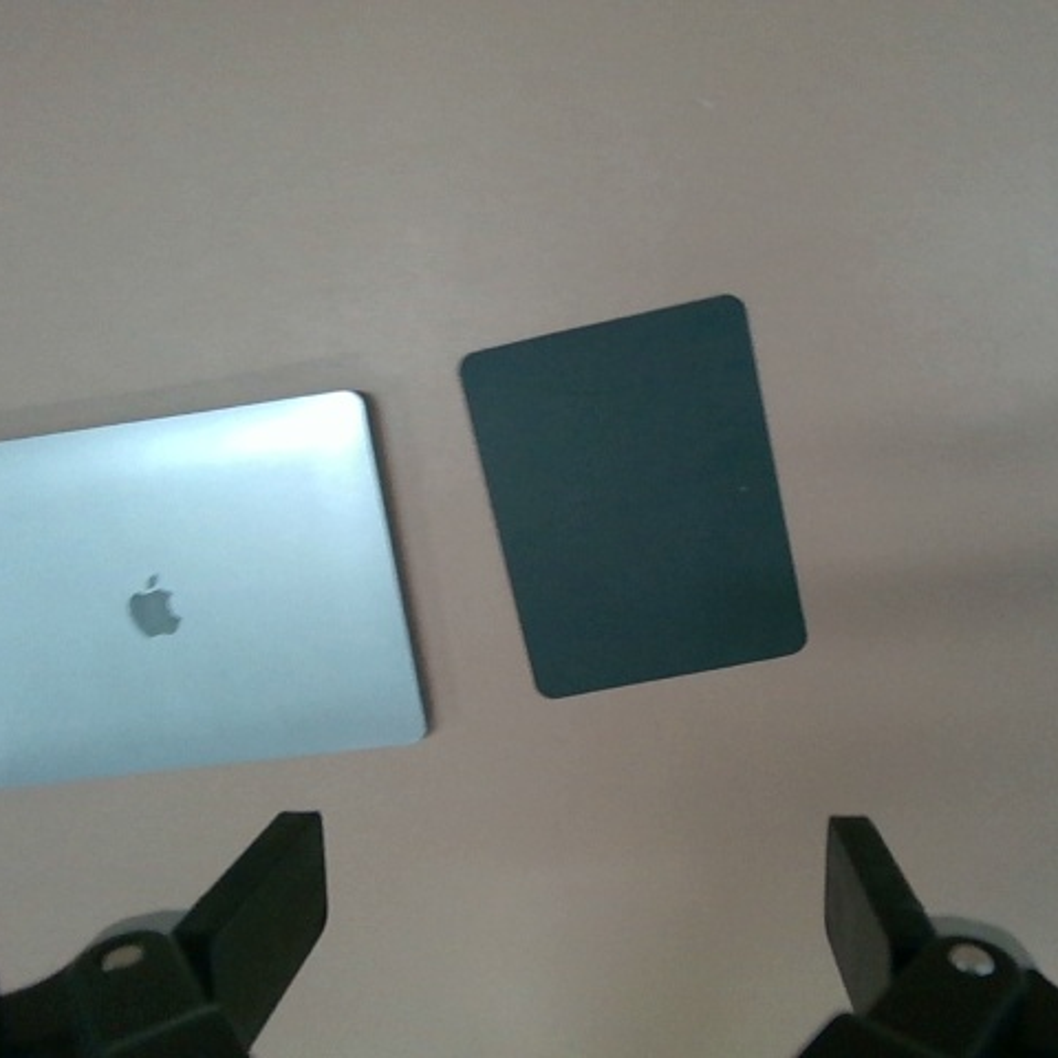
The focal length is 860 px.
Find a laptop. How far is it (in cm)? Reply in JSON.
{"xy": [159, 594], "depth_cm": 50.8}
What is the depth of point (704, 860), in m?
0.532
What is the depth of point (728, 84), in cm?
45.0
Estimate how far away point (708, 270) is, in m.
0.467
